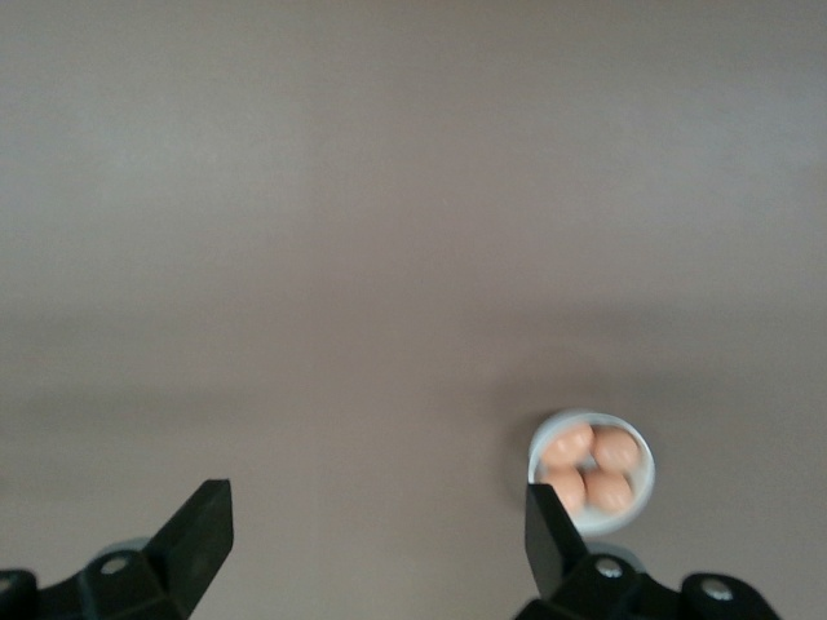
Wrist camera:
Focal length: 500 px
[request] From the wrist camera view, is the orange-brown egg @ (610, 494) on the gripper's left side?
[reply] no
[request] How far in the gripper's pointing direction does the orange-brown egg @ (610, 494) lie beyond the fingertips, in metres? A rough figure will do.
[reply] Approximately 0.29 m.
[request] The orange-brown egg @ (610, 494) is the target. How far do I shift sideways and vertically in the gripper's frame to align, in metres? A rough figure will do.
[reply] 0.20 m right / 0.15 m down.
